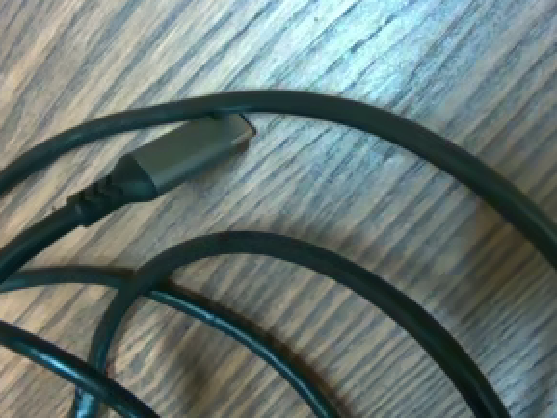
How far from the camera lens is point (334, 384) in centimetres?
14.9

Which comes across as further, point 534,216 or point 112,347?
point 112,347

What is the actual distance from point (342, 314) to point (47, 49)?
0.10 m

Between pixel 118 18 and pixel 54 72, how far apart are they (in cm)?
2.2

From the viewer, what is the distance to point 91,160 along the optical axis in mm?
157

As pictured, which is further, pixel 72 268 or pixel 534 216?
pixel 72 268

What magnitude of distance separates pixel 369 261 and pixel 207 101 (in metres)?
0.05

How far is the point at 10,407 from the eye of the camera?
0.17 m

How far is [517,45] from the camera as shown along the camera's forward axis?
0.421ft

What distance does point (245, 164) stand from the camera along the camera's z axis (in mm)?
147

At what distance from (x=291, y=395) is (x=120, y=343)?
0.05 meters

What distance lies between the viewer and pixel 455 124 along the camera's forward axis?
13.3 centimetres

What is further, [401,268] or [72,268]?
[72,268]

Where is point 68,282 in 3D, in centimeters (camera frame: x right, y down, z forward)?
(-5.5, 1.9, 16.2)

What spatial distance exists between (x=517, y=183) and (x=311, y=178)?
0.04 metres

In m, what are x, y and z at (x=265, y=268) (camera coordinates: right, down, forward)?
(-0.003, 0.014, 0.149)

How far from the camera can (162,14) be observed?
14.7 centimetres

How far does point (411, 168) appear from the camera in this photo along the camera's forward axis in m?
0.14

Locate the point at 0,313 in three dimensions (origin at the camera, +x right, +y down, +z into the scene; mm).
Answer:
(-76, 29, 171)

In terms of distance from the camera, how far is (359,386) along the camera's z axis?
0.15 m

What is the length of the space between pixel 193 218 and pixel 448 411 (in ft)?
0.25
